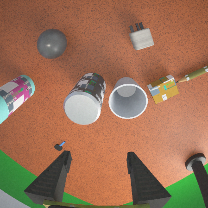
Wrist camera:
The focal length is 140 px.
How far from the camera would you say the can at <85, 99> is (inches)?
8.9
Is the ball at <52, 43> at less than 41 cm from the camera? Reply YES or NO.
YES.
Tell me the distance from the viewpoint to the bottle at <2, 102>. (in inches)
9.4
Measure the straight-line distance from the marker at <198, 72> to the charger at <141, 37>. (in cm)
17.2
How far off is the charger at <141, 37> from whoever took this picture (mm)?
242
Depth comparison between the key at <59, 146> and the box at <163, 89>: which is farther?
key
